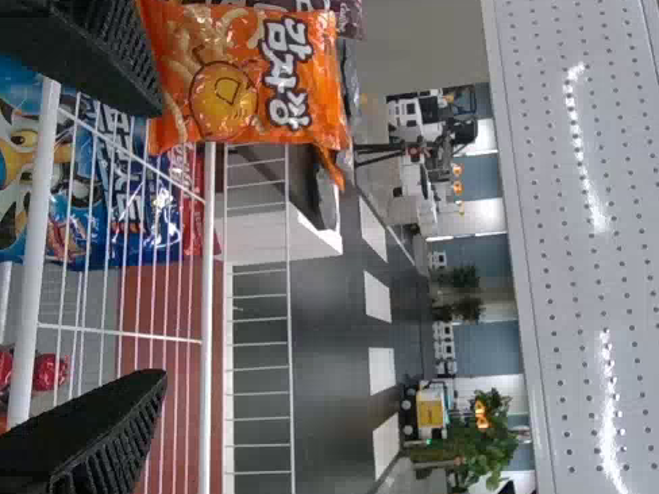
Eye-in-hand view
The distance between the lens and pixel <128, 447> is 13.6 cm.
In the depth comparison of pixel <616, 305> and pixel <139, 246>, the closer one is pixel <616, 305>.
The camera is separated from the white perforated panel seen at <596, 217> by 53.1 cm.
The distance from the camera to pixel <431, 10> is 199.3 cm.
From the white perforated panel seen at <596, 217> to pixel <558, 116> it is 12.1 cm.
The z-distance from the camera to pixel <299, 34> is 58.9 cm.
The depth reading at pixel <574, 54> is 57.4 cm.
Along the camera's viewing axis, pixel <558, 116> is 56.4 cm out.
